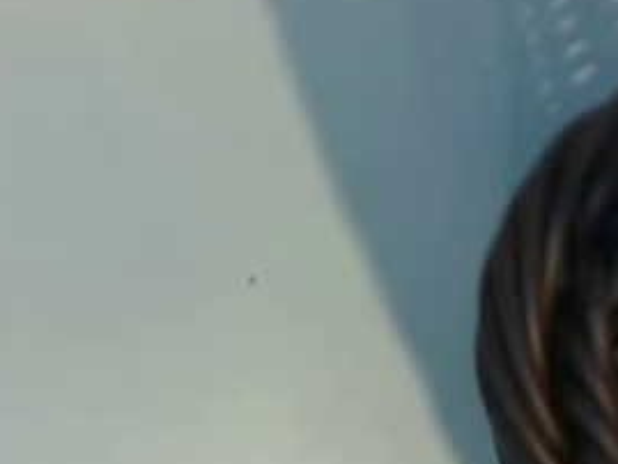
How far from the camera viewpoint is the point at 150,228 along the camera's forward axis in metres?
0.201

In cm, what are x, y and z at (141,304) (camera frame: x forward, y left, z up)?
(20.4, 2.9, -1.3)

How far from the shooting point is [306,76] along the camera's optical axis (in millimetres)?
199

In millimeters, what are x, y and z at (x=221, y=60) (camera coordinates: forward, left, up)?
(196, 14, 28)

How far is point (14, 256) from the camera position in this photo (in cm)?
20.0

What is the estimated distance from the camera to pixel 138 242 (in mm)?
202

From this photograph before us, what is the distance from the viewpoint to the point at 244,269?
8.09 inches

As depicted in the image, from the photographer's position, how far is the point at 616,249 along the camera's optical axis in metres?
0.187

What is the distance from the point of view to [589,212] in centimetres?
18.8

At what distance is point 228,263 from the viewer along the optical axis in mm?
205

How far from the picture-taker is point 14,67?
7.60 inches

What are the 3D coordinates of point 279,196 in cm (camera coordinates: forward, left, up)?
(20.3, 0.5, 0.6)
